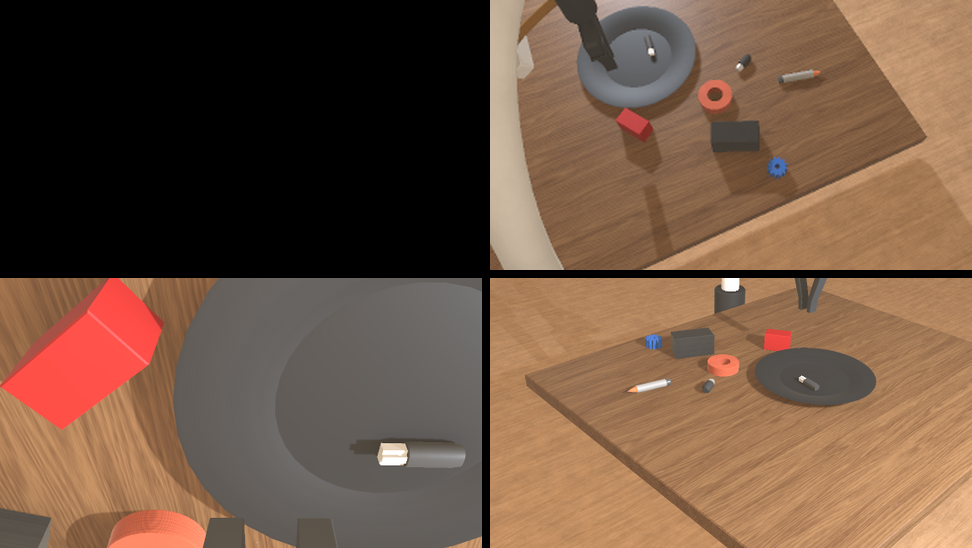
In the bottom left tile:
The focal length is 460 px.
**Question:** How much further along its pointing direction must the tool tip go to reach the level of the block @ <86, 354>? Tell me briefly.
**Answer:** 81 mm or so.

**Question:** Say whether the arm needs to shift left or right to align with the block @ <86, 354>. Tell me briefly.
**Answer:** Going by the photo, left.

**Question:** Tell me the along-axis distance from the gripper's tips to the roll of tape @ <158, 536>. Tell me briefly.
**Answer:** 102 mm along the approach axis.

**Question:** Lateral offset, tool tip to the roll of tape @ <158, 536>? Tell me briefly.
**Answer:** It comes to 76 mm left.

